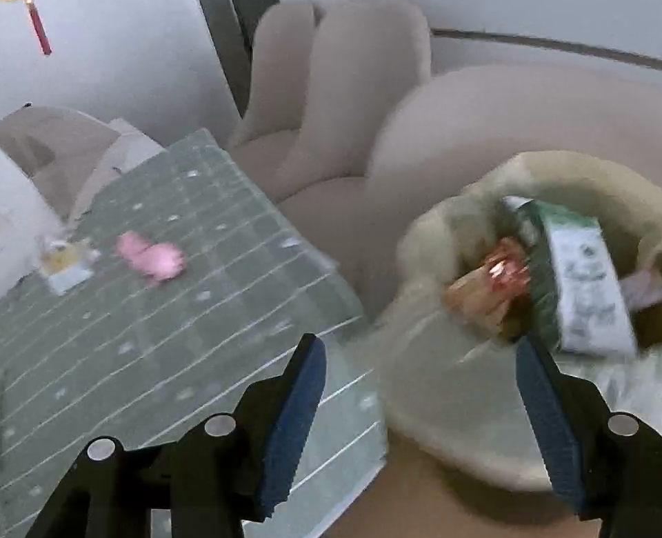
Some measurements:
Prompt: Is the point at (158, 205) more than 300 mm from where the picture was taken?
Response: Yes

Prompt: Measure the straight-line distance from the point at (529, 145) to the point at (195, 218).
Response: 398 mm

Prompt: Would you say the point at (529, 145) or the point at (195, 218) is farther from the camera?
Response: The point at (195, 218)

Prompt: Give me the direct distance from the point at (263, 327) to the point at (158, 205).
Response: 340 mm

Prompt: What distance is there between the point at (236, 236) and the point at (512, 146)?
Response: 299 mm

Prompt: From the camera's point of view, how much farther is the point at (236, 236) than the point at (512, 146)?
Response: 127 mm

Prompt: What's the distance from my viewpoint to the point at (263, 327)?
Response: 352 mm

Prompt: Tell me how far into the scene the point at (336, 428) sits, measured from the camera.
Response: 319 mm

